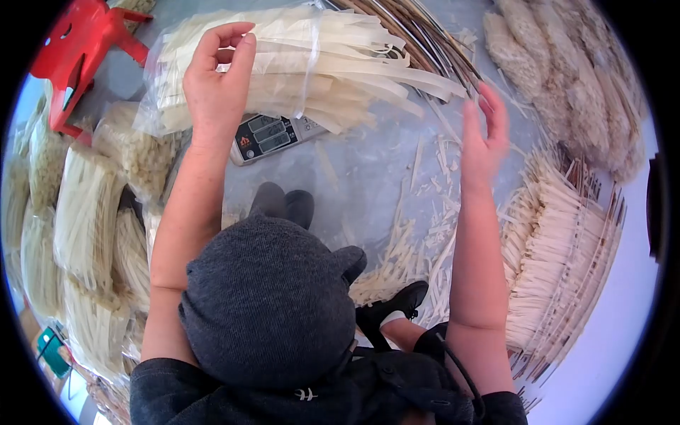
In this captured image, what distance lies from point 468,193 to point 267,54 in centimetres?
31.5

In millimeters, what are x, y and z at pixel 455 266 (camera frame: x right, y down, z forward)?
(180, 84, 275)

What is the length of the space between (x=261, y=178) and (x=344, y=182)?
0.212 m

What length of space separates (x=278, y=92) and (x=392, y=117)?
14.38 inches

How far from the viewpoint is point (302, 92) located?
28.5 cm

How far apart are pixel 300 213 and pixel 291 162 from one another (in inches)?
5.14

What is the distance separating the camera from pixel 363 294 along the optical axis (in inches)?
25.12

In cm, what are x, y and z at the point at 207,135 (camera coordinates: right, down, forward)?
(-11.7, -6.8, 16.9)

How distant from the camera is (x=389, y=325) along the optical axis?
553mm

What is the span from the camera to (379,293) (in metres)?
0.650

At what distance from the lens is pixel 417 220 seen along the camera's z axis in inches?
24.88

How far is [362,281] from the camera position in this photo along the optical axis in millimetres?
625

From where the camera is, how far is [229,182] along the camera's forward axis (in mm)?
503

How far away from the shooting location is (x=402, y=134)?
22.28 inches

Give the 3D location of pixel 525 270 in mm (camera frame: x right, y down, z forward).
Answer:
(887, 284, 674)

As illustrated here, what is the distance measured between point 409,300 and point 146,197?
2.622 feet

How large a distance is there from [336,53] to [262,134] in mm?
279

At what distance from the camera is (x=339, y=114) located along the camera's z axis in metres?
0.345
